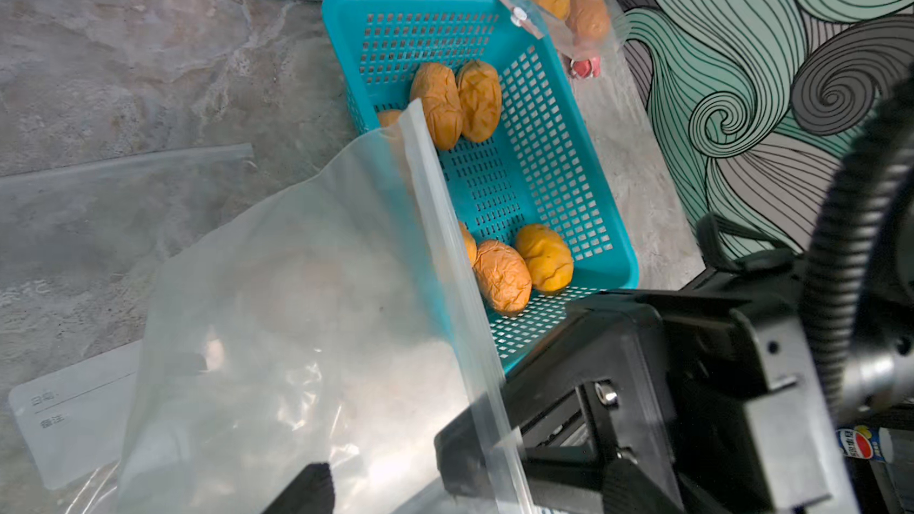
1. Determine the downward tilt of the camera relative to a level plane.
60°
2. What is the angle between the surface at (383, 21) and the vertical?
11°
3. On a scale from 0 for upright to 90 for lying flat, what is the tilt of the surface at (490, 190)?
87°
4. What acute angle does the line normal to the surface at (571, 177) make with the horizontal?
11°
